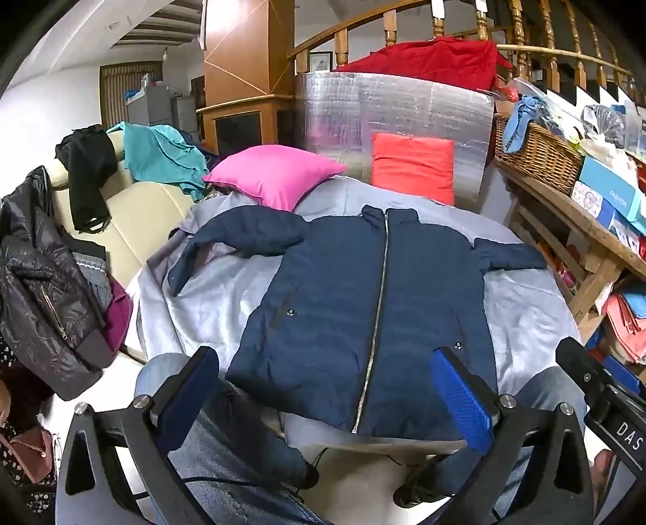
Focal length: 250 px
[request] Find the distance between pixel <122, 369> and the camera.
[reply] Roughly 400 millimetres.
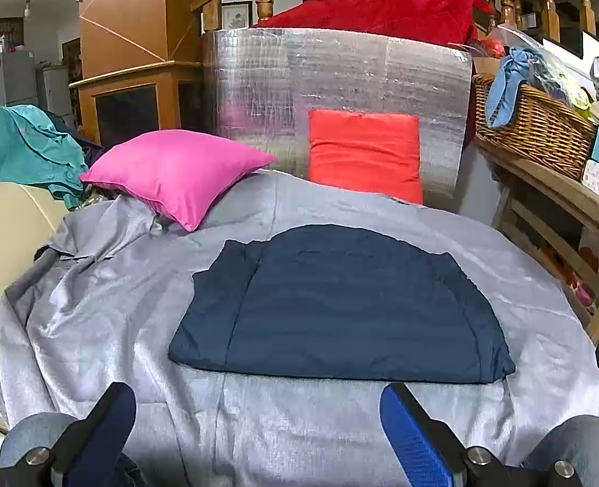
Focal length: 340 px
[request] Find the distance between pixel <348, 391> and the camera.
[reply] Roughly 398 millimetres.
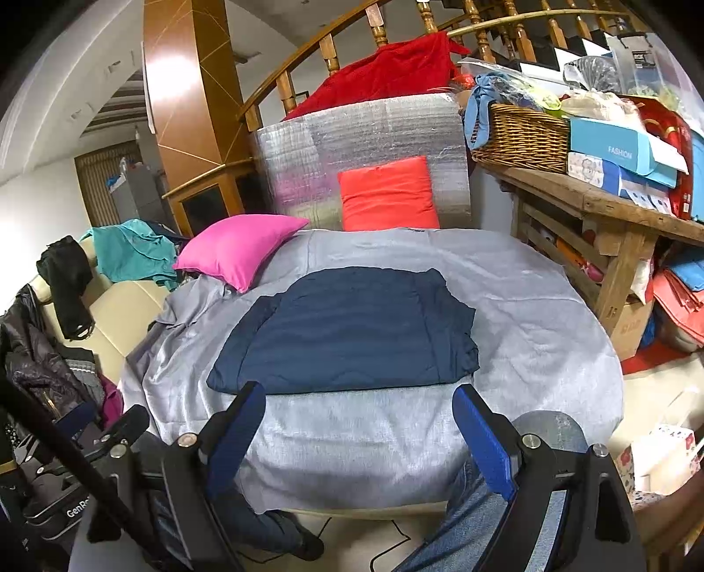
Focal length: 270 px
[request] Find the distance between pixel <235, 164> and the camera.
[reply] Roughly 1045 millimetres.
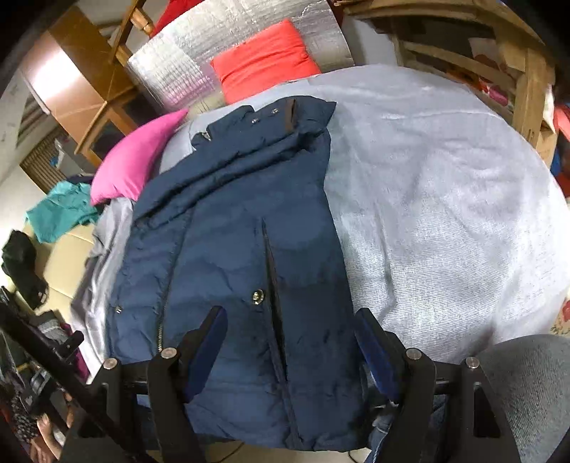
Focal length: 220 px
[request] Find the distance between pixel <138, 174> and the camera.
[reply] Roughly 536 millimetres.
